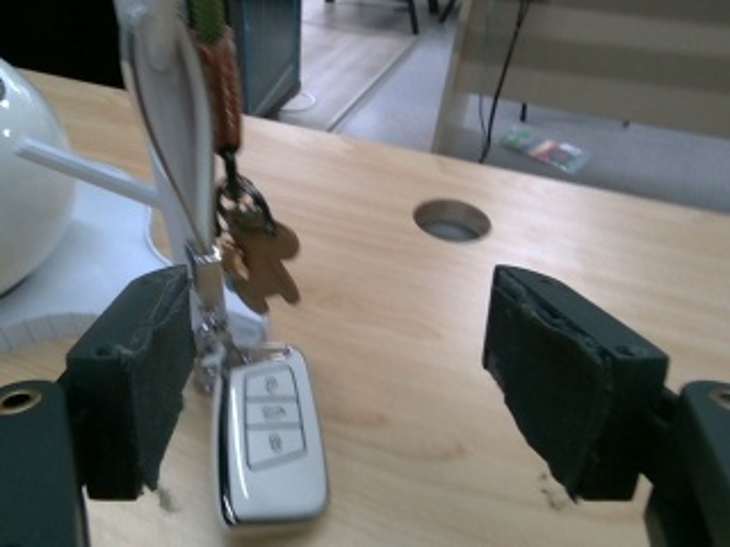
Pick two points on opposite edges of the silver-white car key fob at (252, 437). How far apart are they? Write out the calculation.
Real size ≈ 3.8 cm
Edges: (212, 442), (319, 431)
Size in the image = √((319 - 212)² + (442 - 431)²) = 108 px
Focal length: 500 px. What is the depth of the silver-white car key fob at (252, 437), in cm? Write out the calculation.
Depth = focal length × real size / size in the image = 500 × 3.8 / 108 = 17.6 cm
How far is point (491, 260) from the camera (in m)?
0.292
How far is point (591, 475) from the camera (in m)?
0.072
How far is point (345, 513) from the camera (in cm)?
18.0
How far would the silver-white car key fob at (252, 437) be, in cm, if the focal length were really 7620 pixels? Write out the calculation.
Depth = focal length × real size / size in the image = 7620 × 3.8 / 108 = 268.1 cm
